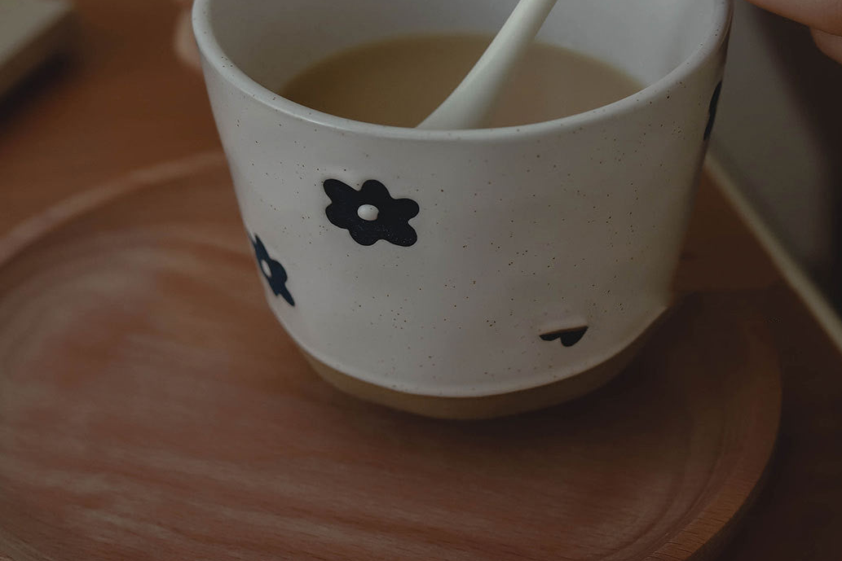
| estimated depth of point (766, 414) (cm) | 33.8 |
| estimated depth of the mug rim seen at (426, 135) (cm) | 27.8 |
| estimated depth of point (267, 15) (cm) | 35.4 |
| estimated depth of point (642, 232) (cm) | 30.8 |
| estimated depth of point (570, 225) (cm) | 29.4 |
